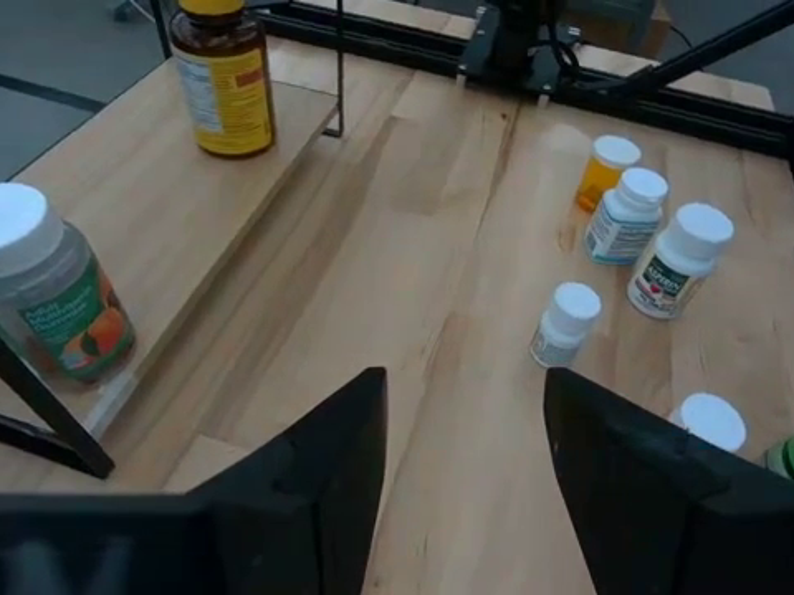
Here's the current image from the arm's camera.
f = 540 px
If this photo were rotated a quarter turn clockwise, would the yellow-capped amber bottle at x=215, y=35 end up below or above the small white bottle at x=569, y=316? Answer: above
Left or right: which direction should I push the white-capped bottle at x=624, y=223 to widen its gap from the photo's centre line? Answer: right
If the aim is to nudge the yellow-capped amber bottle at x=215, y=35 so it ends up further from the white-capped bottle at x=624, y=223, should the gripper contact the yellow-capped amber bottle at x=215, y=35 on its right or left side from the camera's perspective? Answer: right
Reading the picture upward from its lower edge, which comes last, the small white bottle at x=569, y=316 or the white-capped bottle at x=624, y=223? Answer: the white-capped bottle
